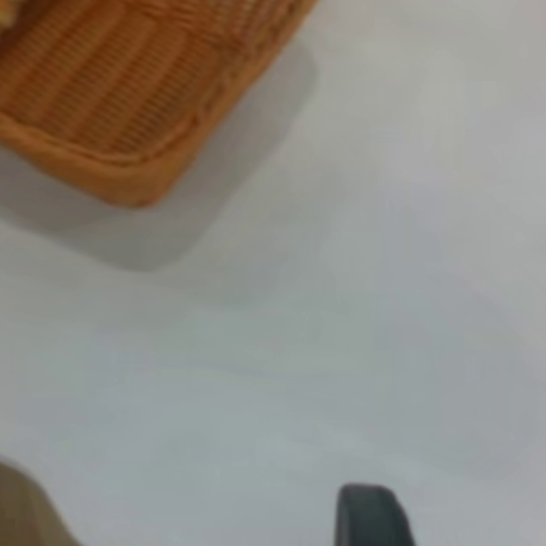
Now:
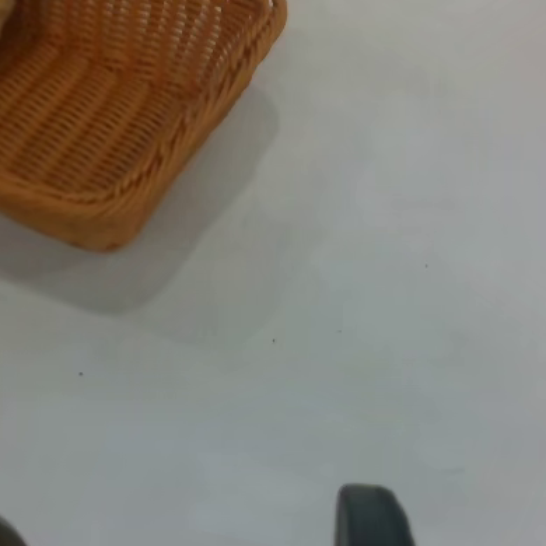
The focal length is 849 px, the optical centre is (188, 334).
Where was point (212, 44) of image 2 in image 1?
out of view
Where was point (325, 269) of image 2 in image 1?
[355, 235]
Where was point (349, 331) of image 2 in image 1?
[376, 300]
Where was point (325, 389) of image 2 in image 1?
[348, 358]
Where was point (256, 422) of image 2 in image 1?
[278, 387]
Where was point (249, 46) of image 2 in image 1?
[294, 2]
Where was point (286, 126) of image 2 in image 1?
[324, 84]
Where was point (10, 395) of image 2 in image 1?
[37, 348]
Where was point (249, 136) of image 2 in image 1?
[286, 93]
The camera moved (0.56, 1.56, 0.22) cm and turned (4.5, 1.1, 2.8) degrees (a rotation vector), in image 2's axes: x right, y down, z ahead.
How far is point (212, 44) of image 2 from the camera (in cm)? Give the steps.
Match in image 1: out of view, so can't triangulate
Estimated depth ≈ 52.0 cm
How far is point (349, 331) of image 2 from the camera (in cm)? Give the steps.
Match in image 1: (376, 300)
Lens distortion: small
With the camera's turn undone = (376, 300) rotated by (-4.5, -1.1, -2.8) degrees = (359, 358)
Shift in y = 358 − 331 = 27 px
Pixels from centre = 358 − 334 = 24 px
Depth = (focal length × move down − pixels from centre × move ahead) ÷ shift = (849 × 1.56 − 24 × 0.22) ÷ 27 = (1324.44 − 5.28) ÷ 27 = 1319.16 ÷ 27 = 48.9 cm
